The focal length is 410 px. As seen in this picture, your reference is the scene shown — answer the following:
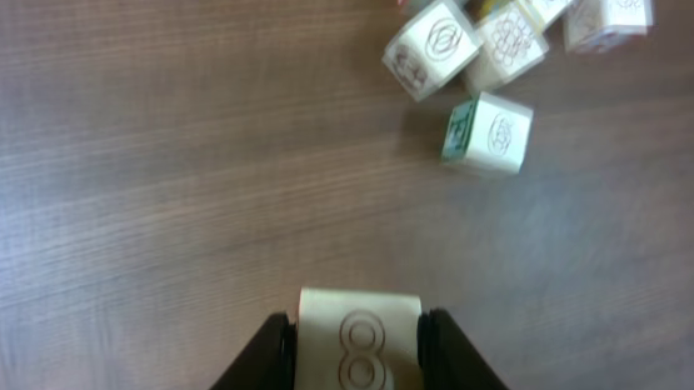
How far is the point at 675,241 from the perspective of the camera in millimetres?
249

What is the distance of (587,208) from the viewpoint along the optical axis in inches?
9.26

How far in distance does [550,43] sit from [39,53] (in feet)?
0.861

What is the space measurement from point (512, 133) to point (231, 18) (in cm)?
14.6

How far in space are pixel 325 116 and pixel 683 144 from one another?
236mm

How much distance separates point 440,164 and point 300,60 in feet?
0.294

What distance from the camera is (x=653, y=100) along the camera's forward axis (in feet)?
0.824

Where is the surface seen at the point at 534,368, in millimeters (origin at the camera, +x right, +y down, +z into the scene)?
(105, 96, 222)

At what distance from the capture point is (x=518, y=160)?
0.632ft

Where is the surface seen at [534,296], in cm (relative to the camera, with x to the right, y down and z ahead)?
(10.5, 5.7, 22.4)

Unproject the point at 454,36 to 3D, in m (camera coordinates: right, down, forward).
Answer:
(0.051, -0.074, 0.188)

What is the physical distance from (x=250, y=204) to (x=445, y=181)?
10.1cm

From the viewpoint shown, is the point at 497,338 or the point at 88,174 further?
the point at 497,338

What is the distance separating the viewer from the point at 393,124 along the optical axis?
21.1 centimetres

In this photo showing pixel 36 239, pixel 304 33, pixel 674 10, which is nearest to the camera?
pixel 36 239

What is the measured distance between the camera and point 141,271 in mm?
181

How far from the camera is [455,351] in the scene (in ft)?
0.238

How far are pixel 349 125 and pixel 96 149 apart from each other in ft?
0.376

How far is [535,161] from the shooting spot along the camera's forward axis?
9.01 inches

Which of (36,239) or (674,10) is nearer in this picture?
(36,239)

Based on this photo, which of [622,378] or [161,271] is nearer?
[161,271]

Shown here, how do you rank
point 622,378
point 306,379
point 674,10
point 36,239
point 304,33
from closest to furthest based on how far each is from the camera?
point 306,379
point 36,239
point 304,33
point 622,378
point 674,10

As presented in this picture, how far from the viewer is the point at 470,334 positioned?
8.44 inches
